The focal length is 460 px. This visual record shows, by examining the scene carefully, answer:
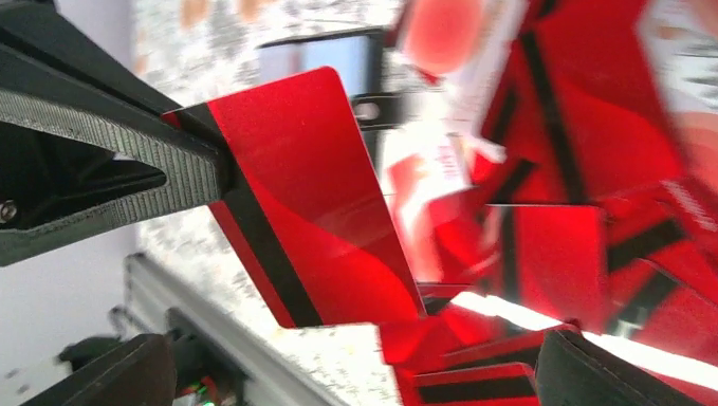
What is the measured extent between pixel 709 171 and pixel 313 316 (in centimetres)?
15.3

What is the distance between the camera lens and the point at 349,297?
142mm

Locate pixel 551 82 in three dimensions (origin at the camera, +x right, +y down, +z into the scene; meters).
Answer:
(0.088, -0.055, 0.207)

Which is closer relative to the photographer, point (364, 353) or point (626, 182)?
point (626, 182)

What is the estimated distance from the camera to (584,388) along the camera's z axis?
81 millimetres

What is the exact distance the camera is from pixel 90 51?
12.5 cm

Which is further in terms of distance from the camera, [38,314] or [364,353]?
[38,314]

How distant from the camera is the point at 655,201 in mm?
179

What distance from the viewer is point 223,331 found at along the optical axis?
49.4 cm

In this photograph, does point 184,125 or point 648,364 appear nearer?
point 184,125

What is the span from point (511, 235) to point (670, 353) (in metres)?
0.079

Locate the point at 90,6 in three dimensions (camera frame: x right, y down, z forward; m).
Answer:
(-0.392, -0.286, 0.644)

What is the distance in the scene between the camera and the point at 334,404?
13.99 inches

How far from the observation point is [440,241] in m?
0.261

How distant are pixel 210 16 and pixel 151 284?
1.327 ft

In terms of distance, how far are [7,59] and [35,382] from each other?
39.7 cm

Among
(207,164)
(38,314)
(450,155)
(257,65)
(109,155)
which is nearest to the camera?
(207,164)

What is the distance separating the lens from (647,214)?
0.594 ft

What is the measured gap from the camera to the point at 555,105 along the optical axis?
206 millimetres

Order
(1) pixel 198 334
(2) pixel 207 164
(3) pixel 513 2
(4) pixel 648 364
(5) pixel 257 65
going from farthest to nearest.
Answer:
1. (1) pixel 198 334
2. (5) pixel 257 65
3. (3) pixel 513 2
4. (4) pixel 648 364
5. (2) pixel 207 164

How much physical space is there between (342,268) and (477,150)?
13.2 centimetres

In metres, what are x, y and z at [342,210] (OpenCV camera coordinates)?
(-0.005, 0.002, 0.125)

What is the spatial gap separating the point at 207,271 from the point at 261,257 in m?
0.407
